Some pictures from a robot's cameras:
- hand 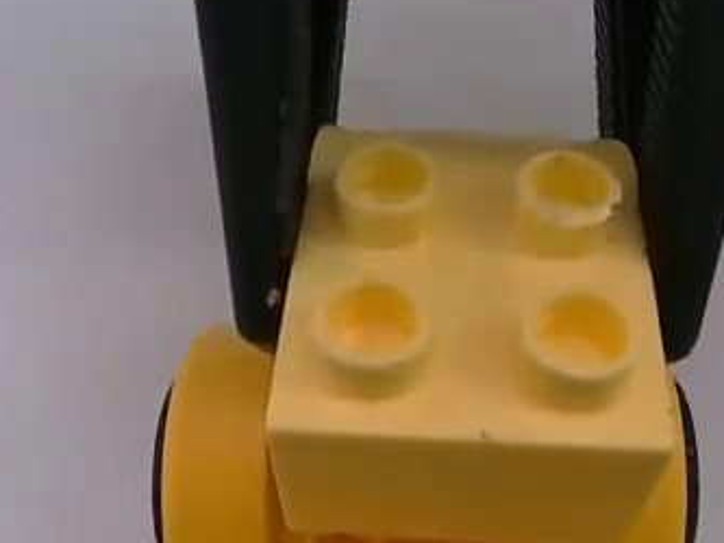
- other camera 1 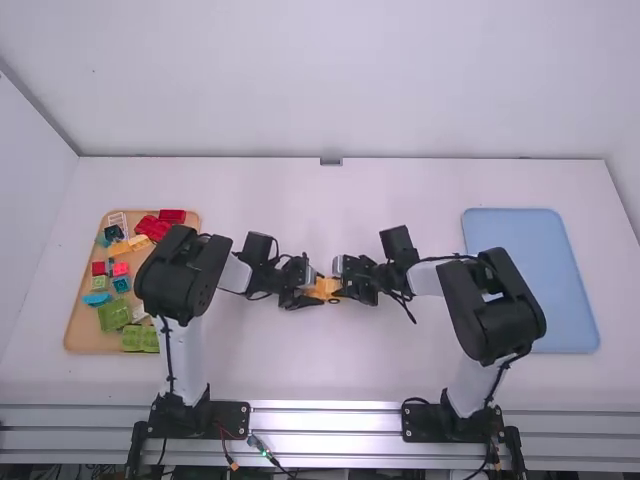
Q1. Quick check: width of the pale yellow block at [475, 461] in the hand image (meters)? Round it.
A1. 0.03 m.

